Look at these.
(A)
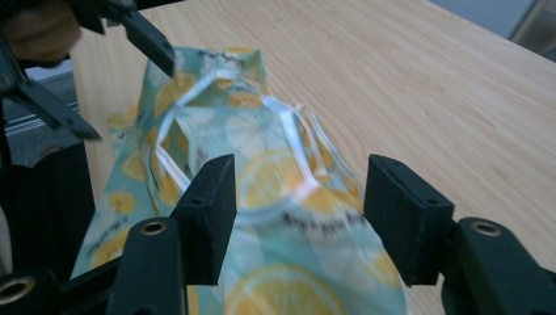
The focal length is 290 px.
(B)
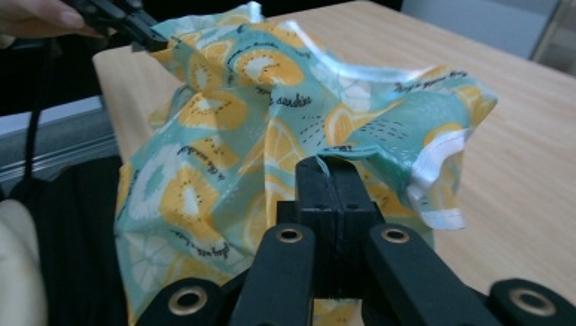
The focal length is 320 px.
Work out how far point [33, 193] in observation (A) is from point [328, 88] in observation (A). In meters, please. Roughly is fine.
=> 0.37 meters
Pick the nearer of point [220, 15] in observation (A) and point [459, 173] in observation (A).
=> point [459, 173] in observation (A)
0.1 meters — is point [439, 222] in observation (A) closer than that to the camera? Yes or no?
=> yes
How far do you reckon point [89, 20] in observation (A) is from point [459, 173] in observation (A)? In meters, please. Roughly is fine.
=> 0.34 meters
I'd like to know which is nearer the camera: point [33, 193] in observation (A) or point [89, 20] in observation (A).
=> point [89, 20] in observation (A)
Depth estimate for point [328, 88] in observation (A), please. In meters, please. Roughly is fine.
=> 0.36 meters
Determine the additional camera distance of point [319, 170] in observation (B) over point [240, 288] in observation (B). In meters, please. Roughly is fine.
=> 0.04 meters
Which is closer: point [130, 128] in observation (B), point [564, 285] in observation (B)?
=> point [564, 285] in observation (B)
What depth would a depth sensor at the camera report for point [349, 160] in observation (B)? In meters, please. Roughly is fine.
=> 0.11 meters
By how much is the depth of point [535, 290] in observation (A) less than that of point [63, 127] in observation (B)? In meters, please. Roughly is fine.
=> 1.42 meters
